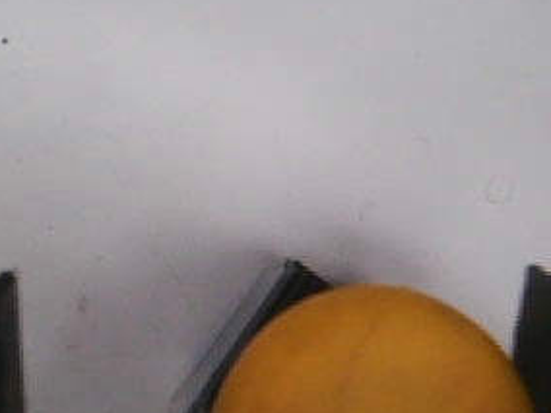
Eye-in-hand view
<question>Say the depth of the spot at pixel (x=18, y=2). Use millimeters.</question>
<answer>Roughly 180 mm.</answer>
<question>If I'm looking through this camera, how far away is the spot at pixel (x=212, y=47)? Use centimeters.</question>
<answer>Roughly 18.5 cm from the viewpoint.</answer>
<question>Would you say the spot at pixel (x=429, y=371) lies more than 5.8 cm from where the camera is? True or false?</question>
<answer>True.</answer>
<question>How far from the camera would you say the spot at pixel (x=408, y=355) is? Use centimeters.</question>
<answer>Estimated at 11.0 cm.</answer>
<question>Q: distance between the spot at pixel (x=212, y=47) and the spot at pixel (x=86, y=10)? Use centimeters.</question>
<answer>2.5 cm</answer>
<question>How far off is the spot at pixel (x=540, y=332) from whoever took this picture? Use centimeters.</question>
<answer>The camera is 11.5 cm from the spot at pixel (x=540, y=332).</answer>
